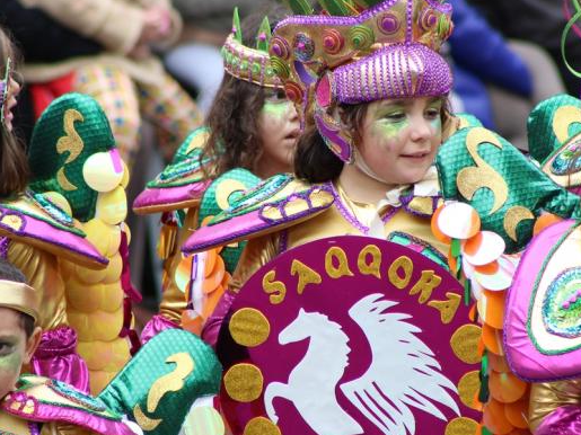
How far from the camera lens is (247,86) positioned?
45.8ft

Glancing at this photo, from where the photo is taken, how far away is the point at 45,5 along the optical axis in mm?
19296

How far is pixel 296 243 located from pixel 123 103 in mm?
8482

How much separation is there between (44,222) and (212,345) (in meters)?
1.27

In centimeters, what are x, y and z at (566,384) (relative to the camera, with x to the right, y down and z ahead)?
(66, 40, 918)

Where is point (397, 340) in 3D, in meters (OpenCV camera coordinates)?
(0.28, 0.32, 10.09)

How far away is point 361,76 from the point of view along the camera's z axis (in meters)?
10.8

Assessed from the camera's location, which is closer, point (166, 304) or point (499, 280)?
point (499, 280)

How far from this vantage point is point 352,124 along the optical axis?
36.0 ft

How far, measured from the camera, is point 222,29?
21067 mm

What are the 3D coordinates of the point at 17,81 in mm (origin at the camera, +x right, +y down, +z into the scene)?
(-880, -438, 12373)

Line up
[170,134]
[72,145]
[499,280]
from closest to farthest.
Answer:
[499,280], [72,145], [170,134]

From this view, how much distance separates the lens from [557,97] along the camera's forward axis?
492 inches

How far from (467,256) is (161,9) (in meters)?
10.5

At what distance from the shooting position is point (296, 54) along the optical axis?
1125 cm

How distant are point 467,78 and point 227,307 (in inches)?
392

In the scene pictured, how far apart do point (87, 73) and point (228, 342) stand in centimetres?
938

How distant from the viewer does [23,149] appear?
12215 millimetres

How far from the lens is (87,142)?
1262 centimetres

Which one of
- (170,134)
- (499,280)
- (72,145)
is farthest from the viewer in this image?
(170,134)

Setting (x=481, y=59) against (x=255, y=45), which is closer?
(x=255, y=45)

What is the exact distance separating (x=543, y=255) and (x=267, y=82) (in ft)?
15.0

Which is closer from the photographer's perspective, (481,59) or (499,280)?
(499,280)
